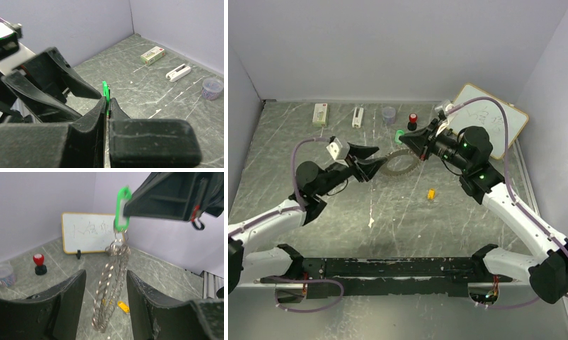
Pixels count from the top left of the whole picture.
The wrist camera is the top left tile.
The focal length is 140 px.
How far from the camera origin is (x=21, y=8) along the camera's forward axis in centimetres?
54.7

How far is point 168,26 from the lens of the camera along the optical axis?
653 mm

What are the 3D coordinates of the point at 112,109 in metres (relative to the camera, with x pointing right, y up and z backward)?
(-0.002, -0.020, -0.102)

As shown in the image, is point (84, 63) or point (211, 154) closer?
point (211, 154)

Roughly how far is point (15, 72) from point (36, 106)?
5.9 centimetres

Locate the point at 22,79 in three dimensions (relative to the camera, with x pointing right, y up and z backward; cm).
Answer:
(-13.2, 0.5, -19.7)

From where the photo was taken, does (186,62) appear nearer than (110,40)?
Yes

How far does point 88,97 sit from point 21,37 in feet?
0.468

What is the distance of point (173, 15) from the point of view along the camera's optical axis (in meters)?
0.598

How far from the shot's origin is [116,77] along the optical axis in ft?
2.153

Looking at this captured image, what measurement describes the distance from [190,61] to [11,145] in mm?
714

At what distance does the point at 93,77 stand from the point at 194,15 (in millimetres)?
503

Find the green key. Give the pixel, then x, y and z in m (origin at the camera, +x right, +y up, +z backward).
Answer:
(105, 91), at (-0.009, -0.009, -0.137)

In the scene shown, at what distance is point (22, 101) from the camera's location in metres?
0.204

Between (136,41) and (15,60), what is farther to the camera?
(136,41)

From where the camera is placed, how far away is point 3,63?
0.663 feet

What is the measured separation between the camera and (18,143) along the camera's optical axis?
0.102ft

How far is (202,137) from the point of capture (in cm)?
40.6
